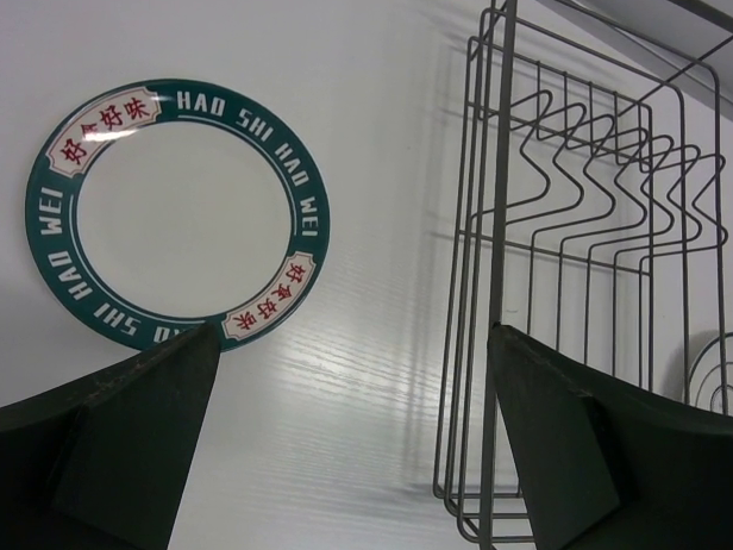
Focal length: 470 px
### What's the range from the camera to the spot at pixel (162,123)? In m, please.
0.309 meters.

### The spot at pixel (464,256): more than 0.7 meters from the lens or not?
No.

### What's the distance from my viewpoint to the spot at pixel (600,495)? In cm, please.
8.0 centimeters.

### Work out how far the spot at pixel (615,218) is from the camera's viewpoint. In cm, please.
44.1 centimeters.

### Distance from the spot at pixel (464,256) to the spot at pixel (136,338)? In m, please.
0.237 meters.

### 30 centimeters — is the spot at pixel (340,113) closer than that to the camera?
No.

